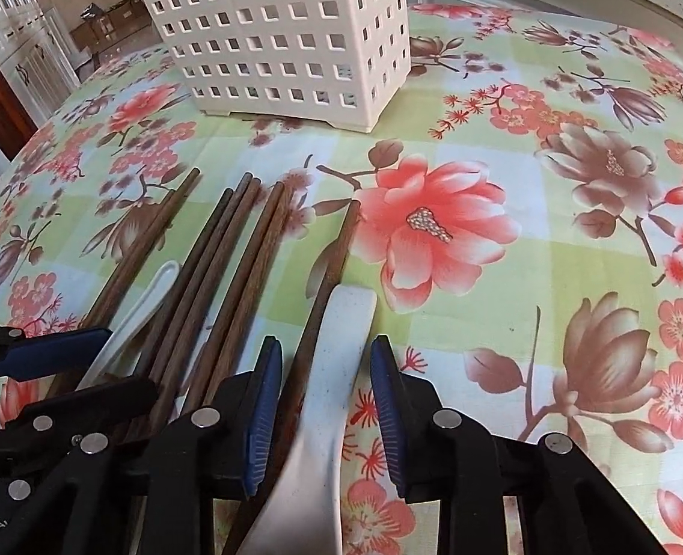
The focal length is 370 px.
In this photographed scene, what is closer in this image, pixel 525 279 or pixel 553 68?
pixel 525 279

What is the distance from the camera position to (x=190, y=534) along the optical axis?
4.8 centimetres

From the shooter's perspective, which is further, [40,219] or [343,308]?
[40,219]

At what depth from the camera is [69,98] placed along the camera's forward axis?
38.4 centimetres

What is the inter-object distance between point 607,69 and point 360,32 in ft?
0.77

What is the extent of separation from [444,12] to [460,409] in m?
0.37

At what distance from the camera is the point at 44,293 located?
0.597 ft

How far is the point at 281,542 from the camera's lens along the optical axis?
93 millimetres

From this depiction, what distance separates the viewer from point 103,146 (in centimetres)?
26.3

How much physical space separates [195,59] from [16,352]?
20.0cm

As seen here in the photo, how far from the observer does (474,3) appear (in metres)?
0.44

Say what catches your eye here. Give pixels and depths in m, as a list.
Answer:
- white spoon (322, 432): 0.112 m
- basket (286, 30): 0.156 m

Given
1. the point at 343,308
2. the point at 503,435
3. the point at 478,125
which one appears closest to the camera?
the point at 503,435

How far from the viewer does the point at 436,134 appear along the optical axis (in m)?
0.19

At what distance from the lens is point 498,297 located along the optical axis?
0.14 meters

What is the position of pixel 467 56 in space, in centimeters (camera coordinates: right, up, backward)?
(10.0, 17.0, -23.9)

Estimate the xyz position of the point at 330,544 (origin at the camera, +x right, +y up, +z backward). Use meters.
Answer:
(-0.002, -0.084, -0.094)
